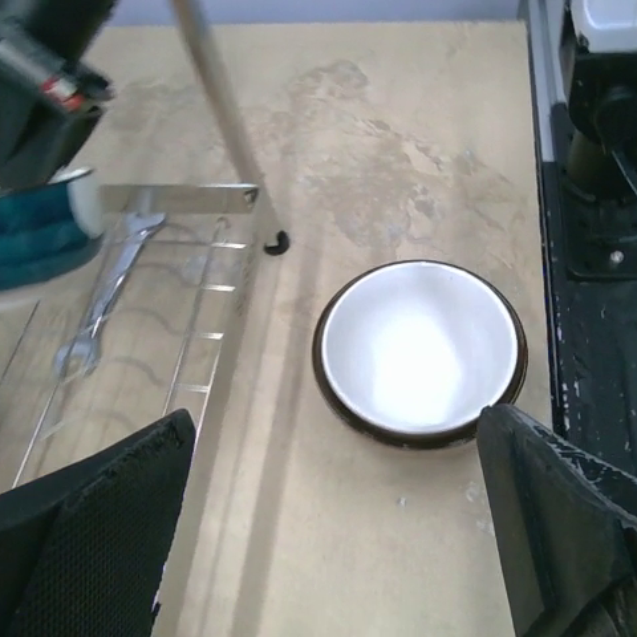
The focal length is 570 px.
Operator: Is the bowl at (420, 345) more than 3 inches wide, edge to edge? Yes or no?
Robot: Yes.
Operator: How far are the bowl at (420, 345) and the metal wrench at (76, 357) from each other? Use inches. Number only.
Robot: 10.4
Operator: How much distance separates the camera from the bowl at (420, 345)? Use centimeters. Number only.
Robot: 38.9
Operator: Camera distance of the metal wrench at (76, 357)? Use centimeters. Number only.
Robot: 43.3
